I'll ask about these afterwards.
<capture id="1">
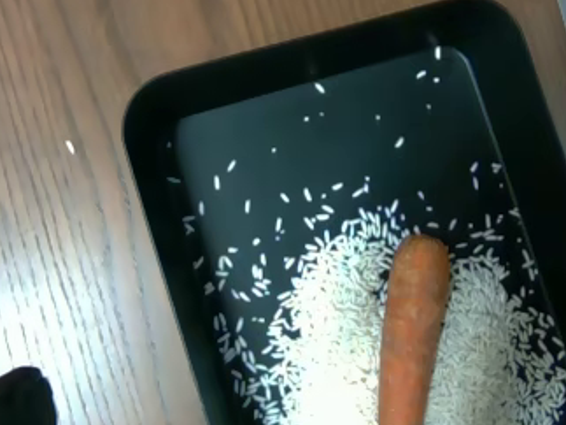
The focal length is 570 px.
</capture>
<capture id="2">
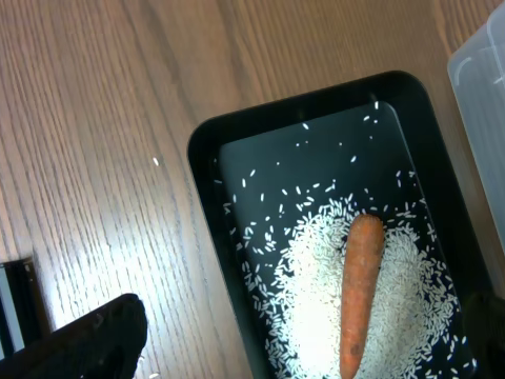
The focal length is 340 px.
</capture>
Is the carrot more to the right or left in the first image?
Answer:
right
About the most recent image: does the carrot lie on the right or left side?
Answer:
right
